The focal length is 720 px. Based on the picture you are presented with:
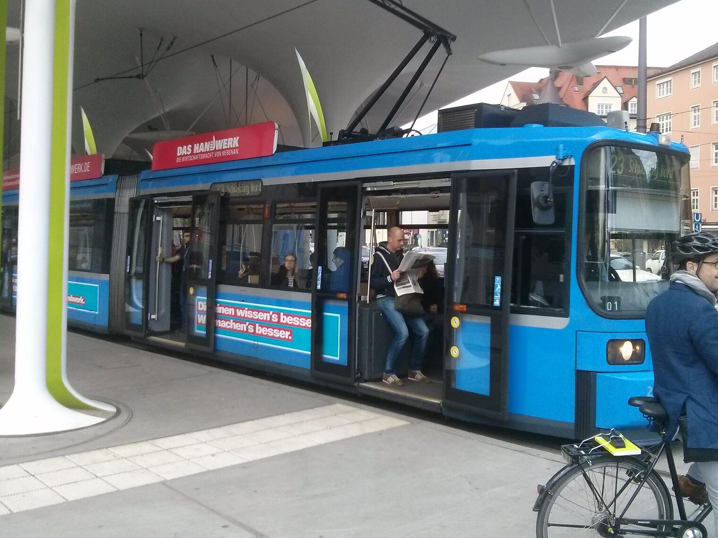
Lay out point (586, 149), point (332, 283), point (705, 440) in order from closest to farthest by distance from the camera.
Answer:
point (705, 440) → point (586, 149) → point (332, 283)

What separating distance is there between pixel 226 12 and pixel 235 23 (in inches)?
28.3

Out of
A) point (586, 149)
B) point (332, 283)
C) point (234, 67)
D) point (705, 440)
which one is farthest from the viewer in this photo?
point (234, 67)

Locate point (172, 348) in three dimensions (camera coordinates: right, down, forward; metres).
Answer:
(-2.83, 1.20, 10.85)

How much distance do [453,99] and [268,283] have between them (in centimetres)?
2358

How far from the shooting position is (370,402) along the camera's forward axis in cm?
809

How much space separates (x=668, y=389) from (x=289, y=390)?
18.8 feet

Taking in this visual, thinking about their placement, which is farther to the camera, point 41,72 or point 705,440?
point 41,72

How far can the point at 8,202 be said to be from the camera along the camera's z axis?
54.3 feet

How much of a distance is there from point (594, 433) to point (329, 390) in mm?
3628

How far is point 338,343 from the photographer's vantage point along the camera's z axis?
25.8ft

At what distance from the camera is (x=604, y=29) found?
19.3m

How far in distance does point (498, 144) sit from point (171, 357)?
664cm

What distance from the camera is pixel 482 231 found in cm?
640

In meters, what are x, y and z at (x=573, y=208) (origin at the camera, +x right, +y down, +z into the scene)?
(1.80, -0.50, 6.00)

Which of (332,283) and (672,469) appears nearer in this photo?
(672,469)

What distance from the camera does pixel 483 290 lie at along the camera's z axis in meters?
6.36

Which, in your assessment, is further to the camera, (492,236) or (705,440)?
(492,236)

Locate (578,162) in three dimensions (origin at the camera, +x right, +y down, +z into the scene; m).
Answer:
(1.83, -0.89, 5.99)

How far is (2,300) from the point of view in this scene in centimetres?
1650

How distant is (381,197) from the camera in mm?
8383

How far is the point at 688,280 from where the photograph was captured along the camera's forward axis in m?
3.47

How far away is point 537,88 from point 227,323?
46599mm
